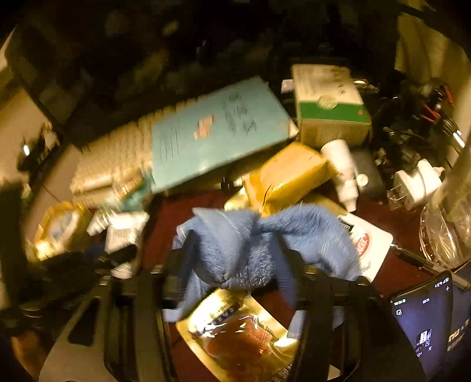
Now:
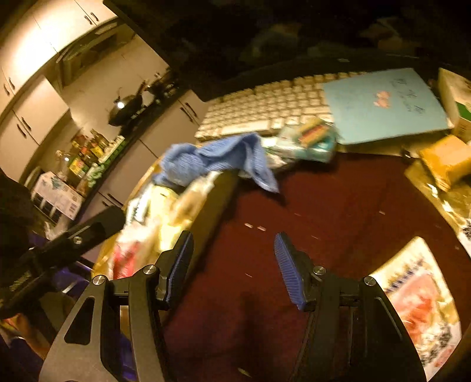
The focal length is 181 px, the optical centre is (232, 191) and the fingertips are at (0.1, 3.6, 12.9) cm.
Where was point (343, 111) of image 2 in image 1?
[162, 153]
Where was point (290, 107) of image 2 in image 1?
[128, 154]
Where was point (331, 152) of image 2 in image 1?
[144, 201]
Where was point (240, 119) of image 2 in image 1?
[95, 170]
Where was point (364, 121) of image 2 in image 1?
[178, 160]
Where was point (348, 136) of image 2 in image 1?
[159, 181]
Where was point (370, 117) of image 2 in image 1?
[184, 154]
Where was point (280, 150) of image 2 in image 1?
[110, 204]
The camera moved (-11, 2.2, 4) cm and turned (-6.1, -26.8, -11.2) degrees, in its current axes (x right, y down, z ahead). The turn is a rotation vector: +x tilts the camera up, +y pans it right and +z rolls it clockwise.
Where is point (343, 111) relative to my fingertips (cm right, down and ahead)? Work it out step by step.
Same point in image 1: (162, 153)
Lens distortion: too large to triangulate
Depth ≈ 17.6 cm
Right of the camera ≈ 13.6 cm
Down from the camera ≈ -9.9 cm
Offset = (right, down, depth) - fingertips = (13.6, -9.9, 17.6) - (0.1, 3.6, 12.9) = (13.5, -13.5, 4.7) cm
Between the fingers? no
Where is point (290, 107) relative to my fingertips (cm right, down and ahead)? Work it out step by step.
Same point in image 1: (128, 154)
Lens distortion: too large to triangulate
Depth ≈ 24.4 cm
Right of the camera ≈ 8.8 cm
Down from the camera ≈ -12.8 cm
Offset = (right, down, depth) - fingertips = (8.8, -12.8, 24.4) - (0.1, 3.6, 12.9) = (8.7, -16.4, 11.5) cm
Between the fingers? no
